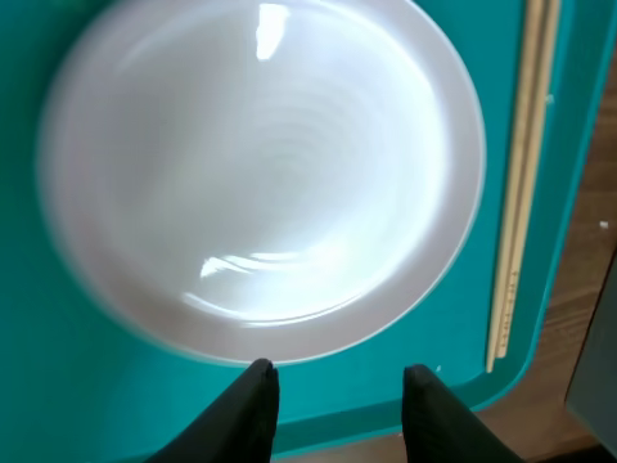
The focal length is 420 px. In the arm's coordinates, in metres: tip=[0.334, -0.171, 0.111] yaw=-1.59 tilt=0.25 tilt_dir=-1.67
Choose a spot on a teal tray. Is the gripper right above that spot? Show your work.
Teal tray: at (55, 390)
Going straight down, the gripper lands at: (278, 196)
Error right in the picture ≈ -0.121 m
Error up in the picture ≈ -0.100 m
Picture right, in the arm's axes = (cos(yaw), sin(yaw)) = (cos(-1.59), sin(-1.59)) = (-0.019, -1.000)
Picture up, in the arm's axes = (-sin(yaw), cos(yaw)) = (1.000, -0.019)
Move = error right × picture right + error up × picture up = -0.121 × (-0.019, -1.000) + (-0.100) × (1.000, -0.019) = (-0.098, 0.123) m
New position = tip + move = (0.334, -0.171) + (-0.098, 0.123) = (0.236, -0.048) m
Length of the move = √((-0.098)² + 0.123²) = 0.157 m
Lined up (within 0.02 m)? 0.157 ≥ 0.02, so no
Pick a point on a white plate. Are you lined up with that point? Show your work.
White plate: at (265, 145)
Going straight down, the gripper lands at: (278, 196)
Error right in the picture ≈ -0.004 m
Error up in the picture ≈ 0.024 m
Picture right, in the arm's axes = (cos(yaw), sin(yaw)) = (cos(-1.59), sin(-1.59)) = (-0.019, -1.000)
Picture up, in the arm's axes = (-sin(yaw), cos(yaw)) = (1.000, -0.019)
Move = error right × picture right + error up × picture up = -0.004 × (-0.019, -1.000) + 0.024 × (1.000, -0.019) = (0.024, 0.004) m
New position = tip + move = (0.334, -0.171) + (0.024, 0.004) = (0.358, -0.167) m
Length of the move = √(0.024² + 0.004²) = 0.024 m
Lined up (within 0.02 m)? 0.024 ≥ 0.02, so no
